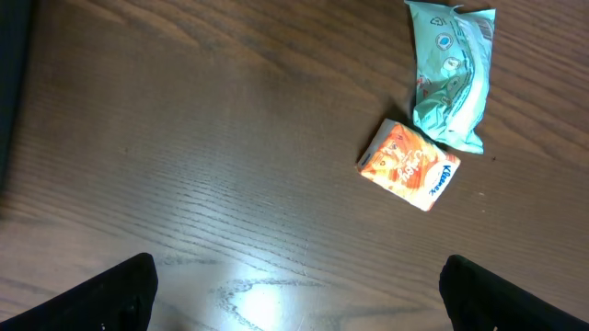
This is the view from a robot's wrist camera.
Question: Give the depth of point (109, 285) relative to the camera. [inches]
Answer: Depth: 3.0 in.

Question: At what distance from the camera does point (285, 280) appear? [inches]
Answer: The camera is 11.4 in from point (285, 280).

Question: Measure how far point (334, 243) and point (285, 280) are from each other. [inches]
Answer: That's roughly 2.4 in.

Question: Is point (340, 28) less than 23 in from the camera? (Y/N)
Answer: Y

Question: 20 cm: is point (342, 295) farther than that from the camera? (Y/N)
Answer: Y

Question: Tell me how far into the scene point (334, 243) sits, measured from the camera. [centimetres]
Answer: Roughly 28.6 cm from the viewpoint.

